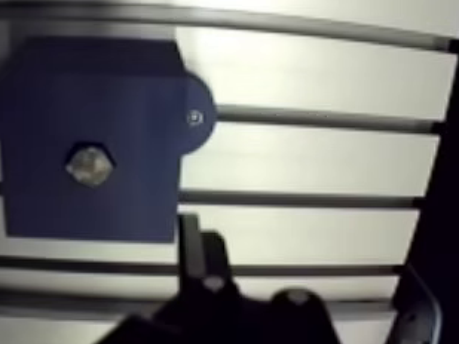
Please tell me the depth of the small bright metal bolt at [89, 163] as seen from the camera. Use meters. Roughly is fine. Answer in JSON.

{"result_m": 0.23}

